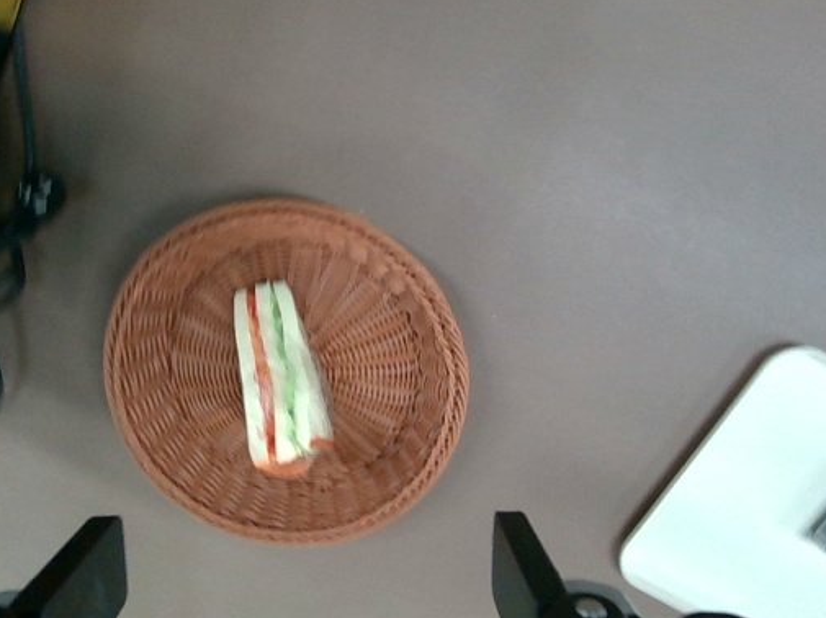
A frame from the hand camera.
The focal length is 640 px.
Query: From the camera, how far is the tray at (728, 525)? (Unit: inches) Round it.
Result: 23 in
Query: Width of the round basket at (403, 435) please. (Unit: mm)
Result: 291 mm
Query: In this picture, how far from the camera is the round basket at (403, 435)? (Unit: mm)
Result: 552 mm
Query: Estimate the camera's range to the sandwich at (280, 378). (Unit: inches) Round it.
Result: 18 in
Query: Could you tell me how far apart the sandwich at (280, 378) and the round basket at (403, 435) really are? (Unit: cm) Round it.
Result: 14 cm
